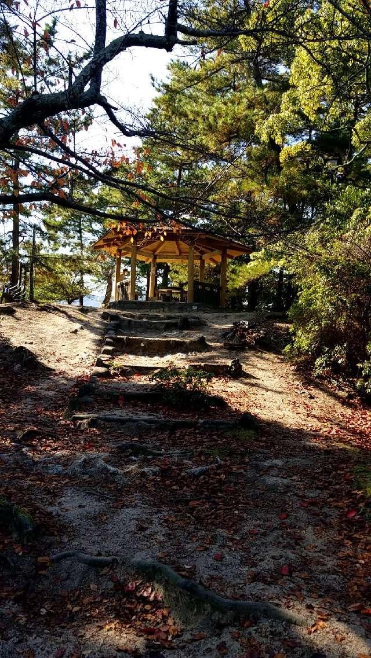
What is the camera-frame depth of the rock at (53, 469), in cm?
516.8
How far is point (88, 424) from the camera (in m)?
6.61
